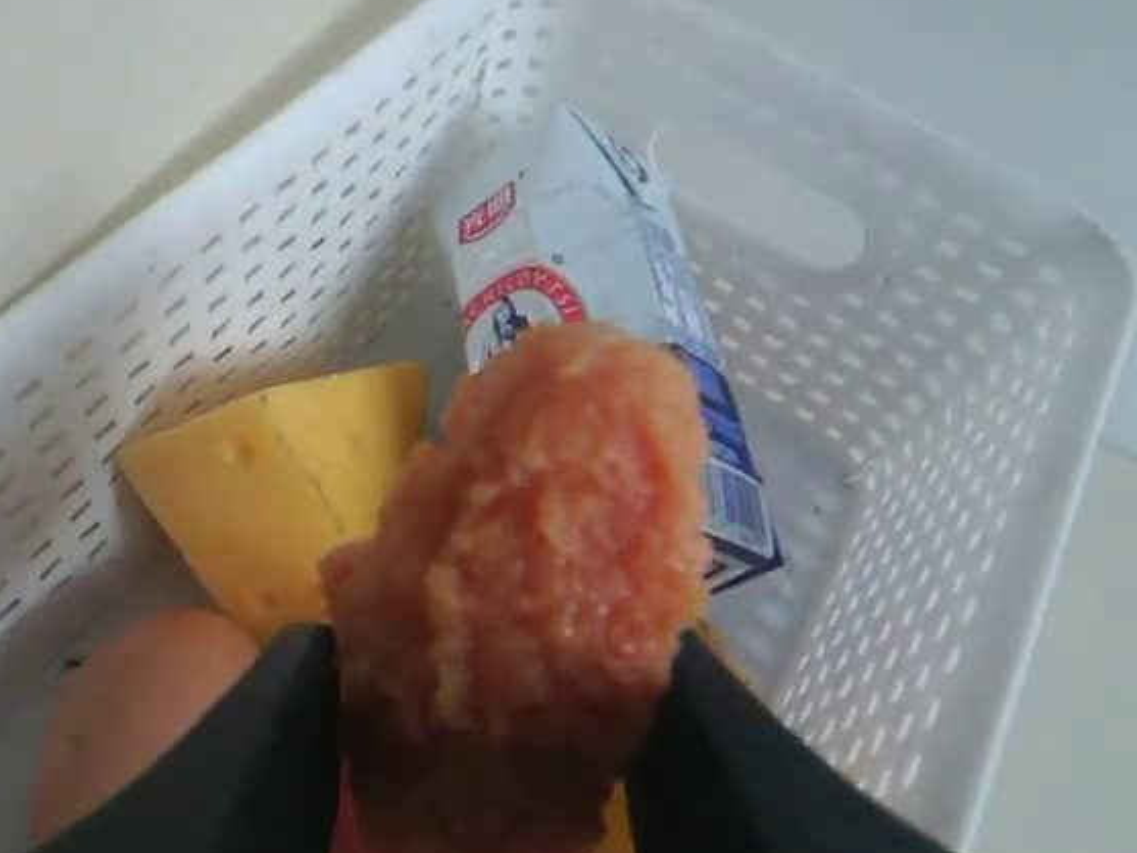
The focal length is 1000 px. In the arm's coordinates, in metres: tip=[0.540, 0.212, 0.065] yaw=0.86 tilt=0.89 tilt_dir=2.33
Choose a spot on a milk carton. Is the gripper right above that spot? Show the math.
Milk carton: pixel (558, 233)
Going straight down, the gripper lands at: (492, 699)
Offset right in the image ≈ 0.021 m
Offset up in the image ≈ 0.106 m
Image right, in the arm's axes = (cos(yaw), sin(yaw)) = (cos(0.86), sin(0.86)) = (0.652, 0.758)
Image up, in the arm's axes = (-sin(yaw), cos(yaw)) = (-0.758, 0.652)
Move = offset right × image right + offset up × image up = 0.021 × (0.652, 0.758) + 0.106 × (-0.758, 0.652) = (-0.067, 0.085) m
New position = tip + move = (0.540, 0.212) + (-0.067, 0.085) = (0.473, 0.297) m
Distance to move = √((-0.067)² + 0.085²) = 0.108 m
Lined up (within 0.02 m)? 0.108 ≥ 0.02, so no
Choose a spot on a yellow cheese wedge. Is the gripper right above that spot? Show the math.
Yellow cheese wedge: pixel (282, 476)
Going straight down, the gripper lands at: (492, 699)
Offset right in the image ≈ -0.030 m
Offset up in the image ≈ 0.047 m
Image right, in the arm's axes = (cos(yaw), sin(yaw)) = (cos(0.86), sin(0.86)) = (0.652, 0.758)
Image up, in the arm's axes = (-sin(yaw), cos(yaw)) = (-0.758, 0.652)
Move = offset right × image right + offset up × image up = -0.030 × (0.652, 0.758) + 0.047 × (-0.758, 0.652) = (-0.055, 0.008) m
New position = tip + move = (0.540, 0.212) + (-0.055, 0.008) = (0.485, 0.220) m
Distance to move = √((-0.055)² + 0.008²) = 0.056 m
Lined up (within 0.02 m)? 0.056 ≥ 0.02, so no
